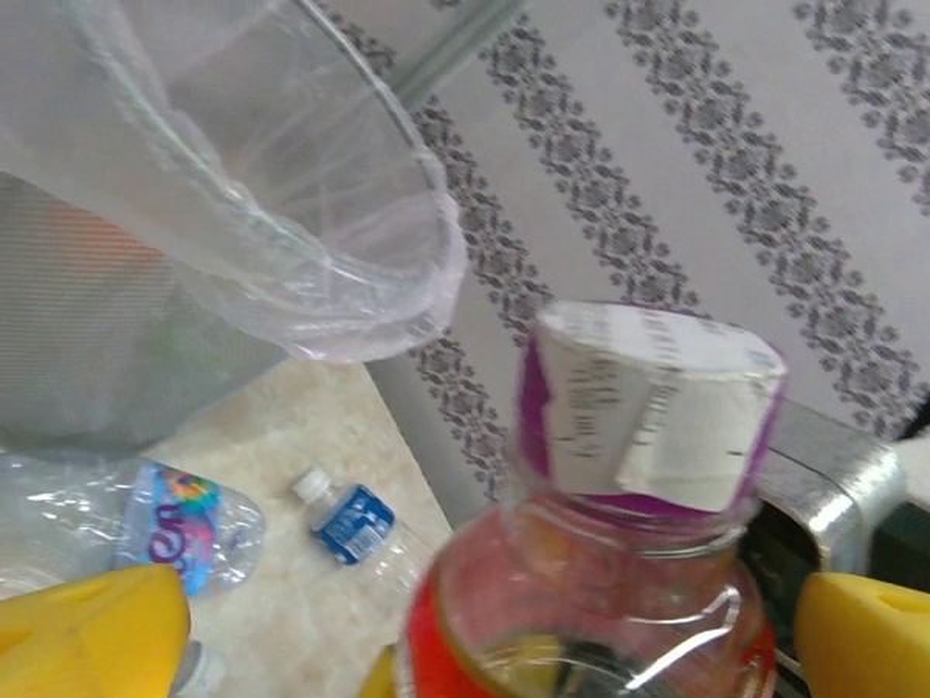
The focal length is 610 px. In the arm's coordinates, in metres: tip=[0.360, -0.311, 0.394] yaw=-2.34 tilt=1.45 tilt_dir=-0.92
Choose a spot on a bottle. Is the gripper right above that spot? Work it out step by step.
Bottle: at (586, 613)
Where the gripper would land: below the picture
Offset right in the picture ≈ -0.002 m
Offset up in the picture ≈ -0.010 m (measured parallel to the ground, though from here the point appears above the landing spot)
Picture right, in the arm's axes = (cos(yaw), sin(yaw)) = (cos(-2.34), sin(-2.34)) = (-0.696, -0.718)
Picture up, in the arm's axes = (-sin(yaw), cos(yaw)) = (0.718, -0.696)
Move = offset right × picture right + offset up × picture up = -0.002 × (-0.696, -0.718) + (-0.010) × (0.718, -0.696) = (-0.006, 0.008) m
Target = tip + move = (0.360, -0.311) + (-0.006, 0.008) = (0.354, -0.303) m
Distance to move = √((-0.006)² + 0.008²) = 0.010 m
Lined up (within 0.02 m)? 0.010 < 0.02, so yes
